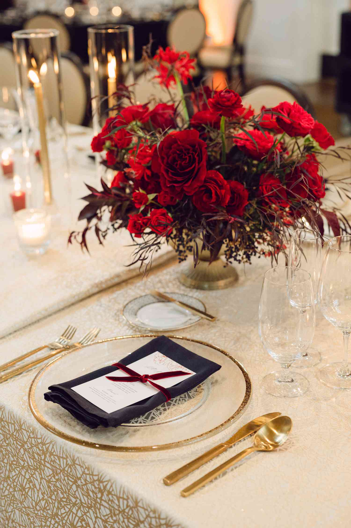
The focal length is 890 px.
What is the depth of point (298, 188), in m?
1.505
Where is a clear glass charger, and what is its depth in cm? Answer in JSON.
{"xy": [158, 421], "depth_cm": 124.8}
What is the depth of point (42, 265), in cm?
178.0
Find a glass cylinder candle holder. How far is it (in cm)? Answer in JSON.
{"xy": [42, 114], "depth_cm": 202.2}
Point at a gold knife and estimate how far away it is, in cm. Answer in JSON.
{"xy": [220, 448], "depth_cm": 119.4}
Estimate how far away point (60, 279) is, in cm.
170.8
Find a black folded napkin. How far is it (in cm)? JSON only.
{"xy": [140, 406], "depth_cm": 124.6}
